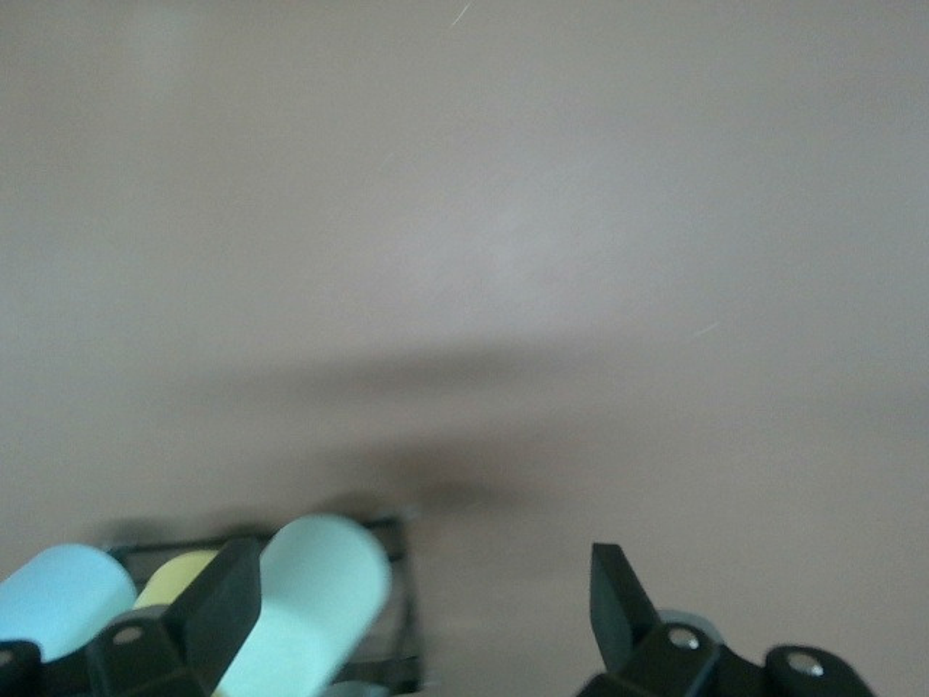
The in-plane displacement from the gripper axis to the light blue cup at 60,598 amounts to 8.1 inches to the left and 3.4 inches down.
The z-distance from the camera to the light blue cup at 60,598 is 11.7 inches.
